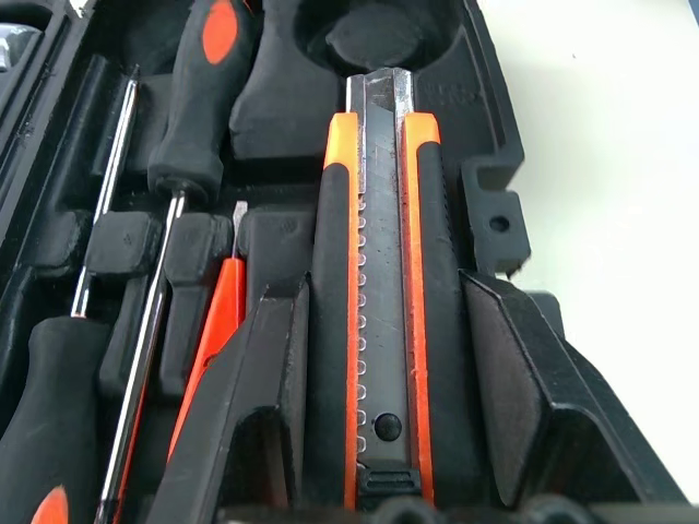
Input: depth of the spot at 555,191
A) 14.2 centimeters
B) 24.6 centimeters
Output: A
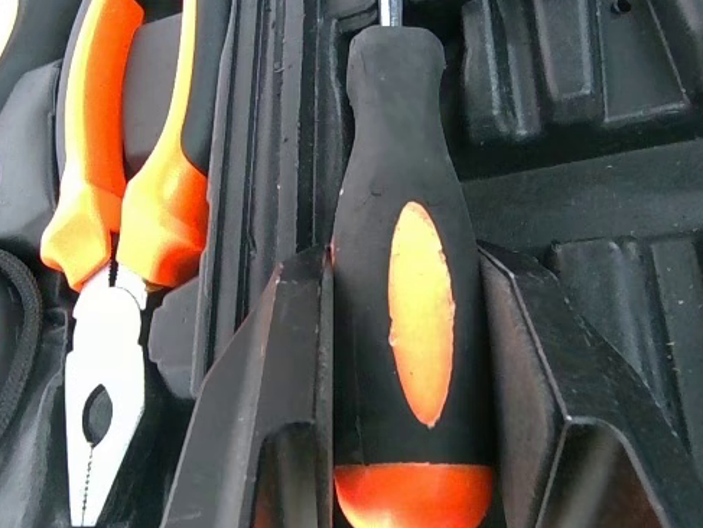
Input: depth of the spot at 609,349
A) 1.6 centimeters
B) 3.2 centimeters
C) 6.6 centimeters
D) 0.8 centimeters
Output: C
